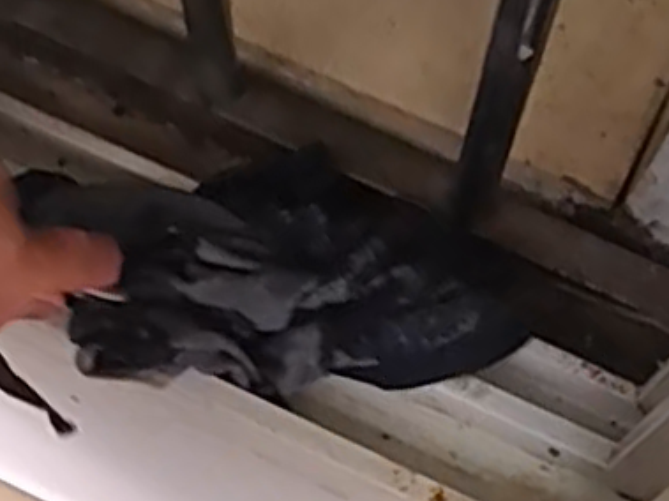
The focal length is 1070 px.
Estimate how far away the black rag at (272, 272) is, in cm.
40.6
